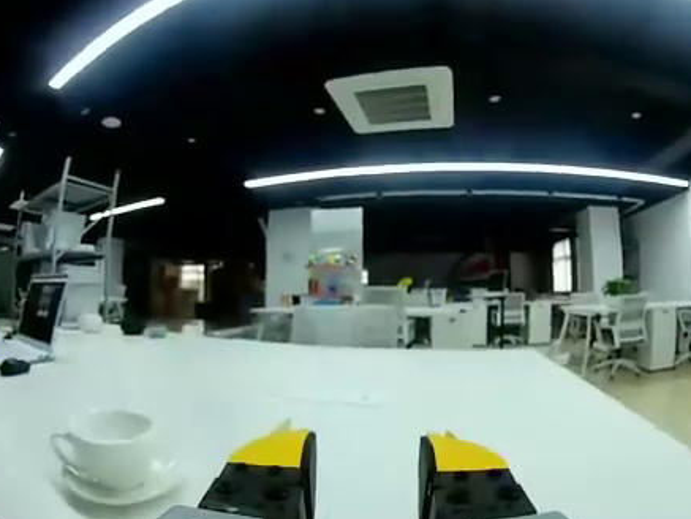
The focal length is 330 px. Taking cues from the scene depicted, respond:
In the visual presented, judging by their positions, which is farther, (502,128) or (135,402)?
(502,128)

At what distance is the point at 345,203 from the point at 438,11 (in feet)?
12.669

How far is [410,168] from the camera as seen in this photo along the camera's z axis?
4.101 meters

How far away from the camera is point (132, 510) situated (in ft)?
0.663

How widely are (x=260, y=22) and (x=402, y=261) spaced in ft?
13.310

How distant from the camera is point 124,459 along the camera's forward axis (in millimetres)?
219

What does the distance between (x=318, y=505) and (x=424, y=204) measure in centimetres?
534.8

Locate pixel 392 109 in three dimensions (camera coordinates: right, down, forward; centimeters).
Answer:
(38.8, -128.3, 264.0)

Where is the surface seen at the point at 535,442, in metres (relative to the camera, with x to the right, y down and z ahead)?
(0.259, 0.250, 0.355)

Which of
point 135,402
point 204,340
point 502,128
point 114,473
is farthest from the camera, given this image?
point 502,128

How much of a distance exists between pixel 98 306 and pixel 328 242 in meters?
3.040

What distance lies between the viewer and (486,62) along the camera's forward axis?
2037mm

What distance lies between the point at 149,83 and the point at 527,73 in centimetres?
309.8

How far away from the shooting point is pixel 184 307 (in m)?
5.015

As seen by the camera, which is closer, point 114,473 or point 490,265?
point 114,473

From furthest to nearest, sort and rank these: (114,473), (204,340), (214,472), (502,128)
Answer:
(502,128) → (204,340) → (214,472) → (114,473)

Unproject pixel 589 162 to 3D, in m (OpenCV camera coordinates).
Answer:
(3.075, -1.305, 3.317)

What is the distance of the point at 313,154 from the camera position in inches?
153.36

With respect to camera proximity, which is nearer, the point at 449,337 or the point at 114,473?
the point at 114,473

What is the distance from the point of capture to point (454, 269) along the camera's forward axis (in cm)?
510.7

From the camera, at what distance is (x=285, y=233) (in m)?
5.447

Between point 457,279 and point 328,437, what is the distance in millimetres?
4991

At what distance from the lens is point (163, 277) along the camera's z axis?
5.075 metres
